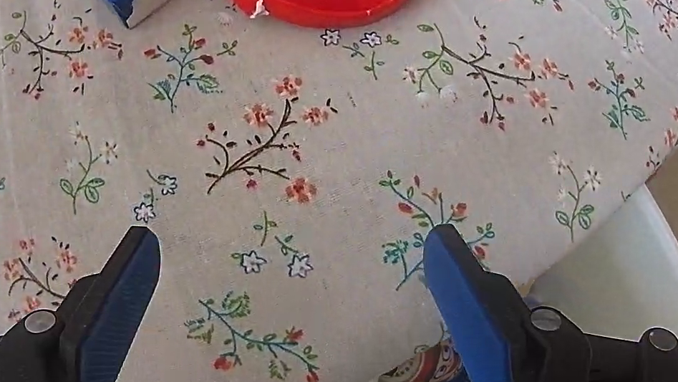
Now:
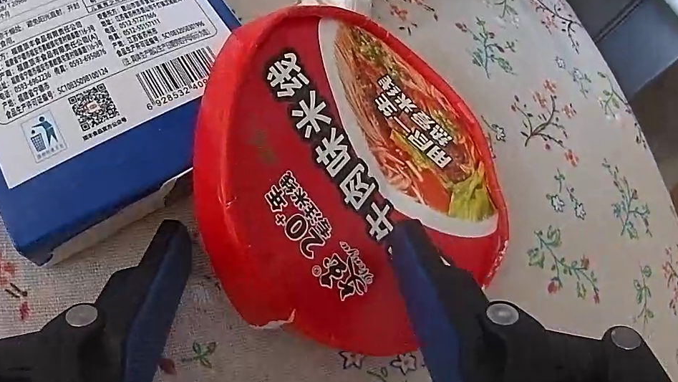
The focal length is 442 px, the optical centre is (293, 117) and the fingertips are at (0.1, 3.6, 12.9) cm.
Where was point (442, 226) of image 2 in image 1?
out of view
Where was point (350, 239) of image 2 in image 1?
out of view
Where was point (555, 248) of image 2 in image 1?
out of view
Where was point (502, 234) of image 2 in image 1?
out of view
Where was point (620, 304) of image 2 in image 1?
[589, 16]
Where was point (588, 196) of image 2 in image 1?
out of view
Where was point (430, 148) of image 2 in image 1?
out of view
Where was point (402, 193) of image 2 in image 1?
out of view
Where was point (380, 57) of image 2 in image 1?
out of view
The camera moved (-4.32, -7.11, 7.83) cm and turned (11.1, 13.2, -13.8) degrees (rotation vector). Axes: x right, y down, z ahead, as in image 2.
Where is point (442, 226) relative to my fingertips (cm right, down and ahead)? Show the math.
In image 1: out of view, so can't triangulate
Depth by eye ≈ 13.7 cm
Right of the camera ≈ 5.0 cm
Down from the camera ≈ 3.6 cm
Offset = (right, down, depth) - fingertips = (5.0, 3.6, 13.7) - (0.1, 3.6, 12.9) = (4.9, 0.0, 0.8) cm
Would the fingertips close on that exact spot? maybe
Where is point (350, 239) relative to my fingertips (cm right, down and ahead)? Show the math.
In image 1: out of view, so can't triangulate
Depth by eye ≈ 12.0 cm
Right of the camera = (x - centre x) · depth / focal length = (350 - 293) · 12.0 / 442 = 1.5 cm
Down from the camera = (y - centre y) · depth / focal length = (239 - 117) · 12.0 / 442 = 3.3 cm
Offset = (right, down, depth) - fingertips = (1.5, 3.3, 12.0) - (0.1, 3.6, 12.9) = (1.4, -0.3, -0.9) cm
Would the fingertips close on that exact spot? yes
